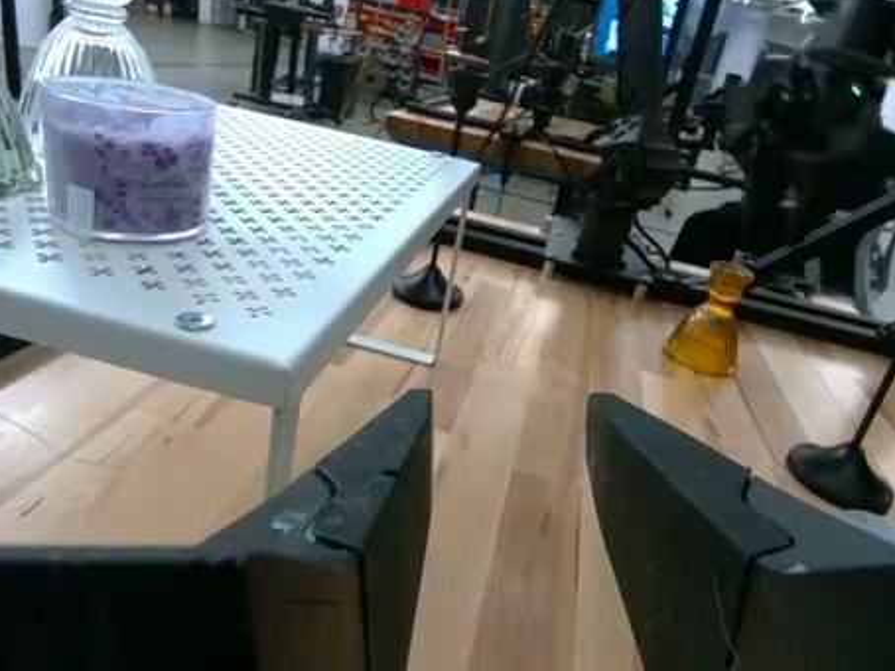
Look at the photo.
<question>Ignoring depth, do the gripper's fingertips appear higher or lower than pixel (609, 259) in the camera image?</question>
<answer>lower</answer>
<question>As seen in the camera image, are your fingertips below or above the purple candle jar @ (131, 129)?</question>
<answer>below</answer>
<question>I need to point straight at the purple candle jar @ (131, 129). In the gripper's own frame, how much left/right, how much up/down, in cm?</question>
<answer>left: 11.3 / up: 4.4</answer>
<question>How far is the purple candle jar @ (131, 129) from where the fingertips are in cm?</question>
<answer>16.2</answer>
